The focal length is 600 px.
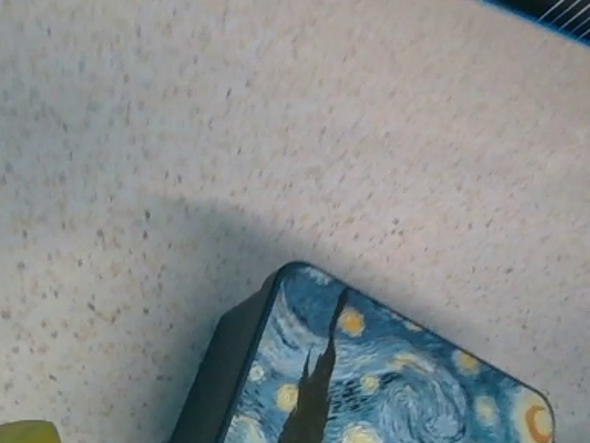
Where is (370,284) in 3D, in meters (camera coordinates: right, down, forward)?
(0.048, 0.040, 0.377)

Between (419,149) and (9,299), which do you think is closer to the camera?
(9,299)

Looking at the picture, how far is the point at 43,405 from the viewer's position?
0.871 ft

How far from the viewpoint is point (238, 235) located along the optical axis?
345 mm

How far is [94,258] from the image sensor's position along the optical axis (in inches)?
11.87

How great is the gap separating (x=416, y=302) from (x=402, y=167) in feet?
0.34

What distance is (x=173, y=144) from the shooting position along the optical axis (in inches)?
13.71

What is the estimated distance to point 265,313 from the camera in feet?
0.81

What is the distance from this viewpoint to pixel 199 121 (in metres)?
0.36

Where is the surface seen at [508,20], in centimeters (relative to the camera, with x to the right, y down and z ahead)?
(21.7, -20.4, 59.2)

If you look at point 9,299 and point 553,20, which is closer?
point 9,299

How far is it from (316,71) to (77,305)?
234mm

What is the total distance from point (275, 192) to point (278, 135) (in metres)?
0.04

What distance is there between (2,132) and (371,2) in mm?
310

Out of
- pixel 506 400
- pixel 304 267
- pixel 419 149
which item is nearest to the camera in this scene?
pixel 304 267

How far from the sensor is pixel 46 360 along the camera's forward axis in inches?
10.76

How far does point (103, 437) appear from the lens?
0.889 ft

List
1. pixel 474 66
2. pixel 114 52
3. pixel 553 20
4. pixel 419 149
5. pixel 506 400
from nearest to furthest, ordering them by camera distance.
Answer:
pixel 506 400 → pixel 114 52 → pixel 419 149 → pixel 474 66 → pixel 553 20

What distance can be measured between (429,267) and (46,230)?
9.49 inches

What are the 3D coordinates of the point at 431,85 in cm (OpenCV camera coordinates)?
(11.3, -11.3, 48.8)

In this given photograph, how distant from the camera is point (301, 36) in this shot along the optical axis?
434mm

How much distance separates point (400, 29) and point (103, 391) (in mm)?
367

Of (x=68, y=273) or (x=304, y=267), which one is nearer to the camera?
(x=304, y=267)
